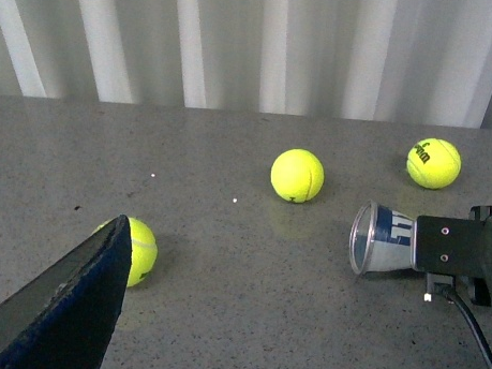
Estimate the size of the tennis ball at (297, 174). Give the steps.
True size ≈ 6.5 cm
Edges: (297, 149), (297, 202)
Apparent size = 202 - 149 = 53 px
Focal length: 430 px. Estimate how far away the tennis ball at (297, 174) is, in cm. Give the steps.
Distance from the camera = focal length * true size / apparent size = 430 * 6.5 / 53 = 52.7 cm
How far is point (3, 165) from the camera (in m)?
0.585
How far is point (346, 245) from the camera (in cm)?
49.0
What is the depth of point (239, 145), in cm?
66.5
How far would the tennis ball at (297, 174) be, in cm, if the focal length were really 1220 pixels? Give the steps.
Distance from the camera = focal length * true size / apparent size = 1220 * 6.5 / 53 = 149.6 cm
